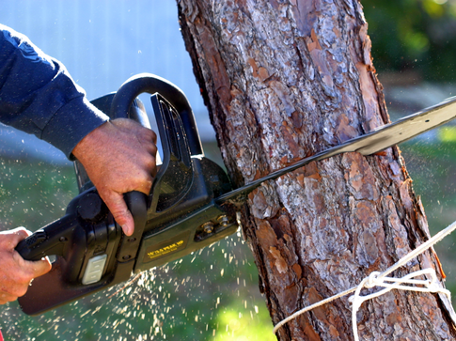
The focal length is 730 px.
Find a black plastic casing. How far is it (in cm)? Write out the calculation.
Location: (153, 213)
Edges: (33, 315), (198, 134)
Size in the image = sqrt((198 - 33)^2 + (315 - 134)^2) = 245 px
Actual size: about 34.6 cm
Distance = focal length * actual size / size in the image = 730 * 34.6 / 245 = 103.1 cm
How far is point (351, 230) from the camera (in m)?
0.904
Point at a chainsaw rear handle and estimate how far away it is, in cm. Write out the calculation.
Location: (70, 229)
Edges: (15, 250), (145, 198)
Size in the image = sqrt((145 - 15)^2 + (250 - 198)^2) = 140 px
Actual size: about 20.1 cm
Distance = focal length * actual size / size in the image = 730 * 20.1 / 140 = 104.8 cm
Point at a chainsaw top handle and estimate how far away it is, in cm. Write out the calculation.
Location: (168, 135)
Edges: (146, 73), (181, 197)
Size in the image = sqrt((181 - 146)^2 + (197 - 73)^2) = 129 px
Actual size: about 17.7 cm
Distance = focal length * actual size / size in the image = 730 * 17.7 / 129 = 100.2 cm
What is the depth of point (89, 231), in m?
1.035
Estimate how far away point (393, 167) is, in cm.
93.8
